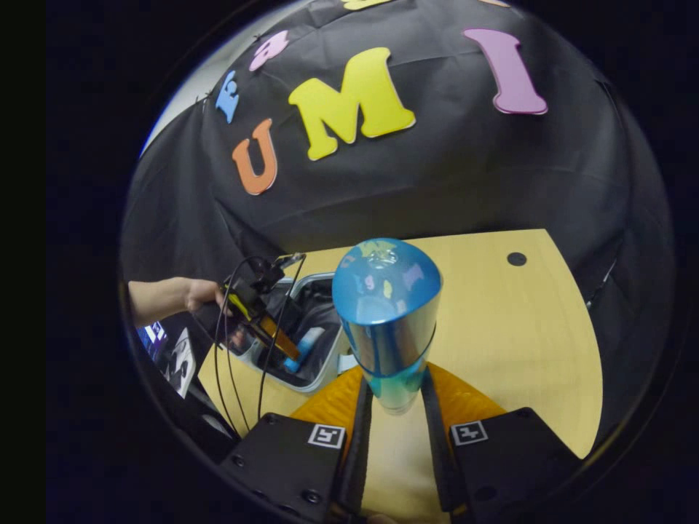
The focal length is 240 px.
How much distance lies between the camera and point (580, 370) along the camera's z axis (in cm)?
22.1

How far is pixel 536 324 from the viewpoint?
0.352m

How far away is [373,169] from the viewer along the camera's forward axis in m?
0.702

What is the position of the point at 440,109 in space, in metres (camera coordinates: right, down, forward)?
(0.219, -0.486, 0.498)

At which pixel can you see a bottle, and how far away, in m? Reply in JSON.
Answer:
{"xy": [386, 320], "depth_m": 0.059}

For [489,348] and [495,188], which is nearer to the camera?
[489,348]

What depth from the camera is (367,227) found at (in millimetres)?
856

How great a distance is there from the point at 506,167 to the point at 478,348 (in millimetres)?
564

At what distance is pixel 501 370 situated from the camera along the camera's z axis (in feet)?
1.044

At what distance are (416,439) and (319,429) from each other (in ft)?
1.194

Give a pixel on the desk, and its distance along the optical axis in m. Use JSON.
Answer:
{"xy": [512, 327], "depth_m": 0.377}

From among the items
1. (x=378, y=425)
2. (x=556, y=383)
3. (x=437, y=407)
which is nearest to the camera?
(x=437, y=407)

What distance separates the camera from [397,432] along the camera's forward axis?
309 millimetres

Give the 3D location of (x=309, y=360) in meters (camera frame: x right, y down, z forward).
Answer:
(-0.105, 0.263, 0.527)

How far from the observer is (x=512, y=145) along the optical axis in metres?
0.478

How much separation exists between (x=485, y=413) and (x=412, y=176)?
721 mm

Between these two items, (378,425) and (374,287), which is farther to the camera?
(378,425)

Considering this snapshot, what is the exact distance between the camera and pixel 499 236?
24.35 inches

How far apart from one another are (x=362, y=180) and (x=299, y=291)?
17.45 inches
